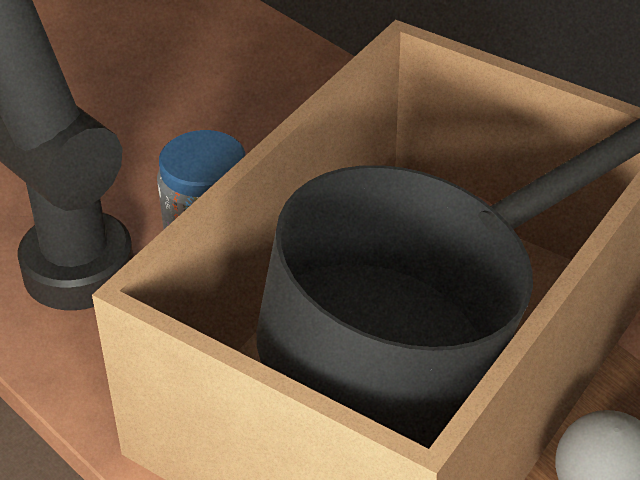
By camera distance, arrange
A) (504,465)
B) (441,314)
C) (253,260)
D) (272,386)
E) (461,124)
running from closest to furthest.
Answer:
(272,386)
(504,465)
(441,314)
(253,260)
(461,124)

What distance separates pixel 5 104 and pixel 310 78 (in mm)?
430

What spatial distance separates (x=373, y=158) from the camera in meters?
1.121

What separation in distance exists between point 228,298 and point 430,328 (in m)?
0.163

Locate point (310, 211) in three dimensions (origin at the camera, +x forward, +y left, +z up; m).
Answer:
(0.896, 0.007, 0.020)

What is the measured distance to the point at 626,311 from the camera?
1030 millimetres

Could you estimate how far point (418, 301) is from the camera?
0.944 metres

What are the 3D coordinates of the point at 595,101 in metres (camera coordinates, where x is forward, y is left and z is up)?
(0.999, -0.211, 0.106)

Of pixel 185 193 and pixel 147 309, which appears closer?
pixel 147 309

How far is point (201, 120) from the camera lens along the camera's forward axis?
1262mm

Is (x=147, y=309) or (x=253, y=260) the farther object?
(x=253, y=260)

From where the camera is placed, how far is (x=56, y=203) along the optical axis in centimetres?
99.2

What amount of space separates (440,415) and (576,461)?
117 millimetres

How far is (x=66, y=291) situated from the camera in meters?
1.059

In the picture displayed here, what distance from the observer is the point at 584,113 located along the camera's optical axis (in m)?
1.011

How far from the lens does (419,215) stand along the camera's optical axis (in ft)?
3.037

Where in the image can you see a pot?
[406, 284]

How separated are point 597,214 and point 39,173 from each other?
1.461ft
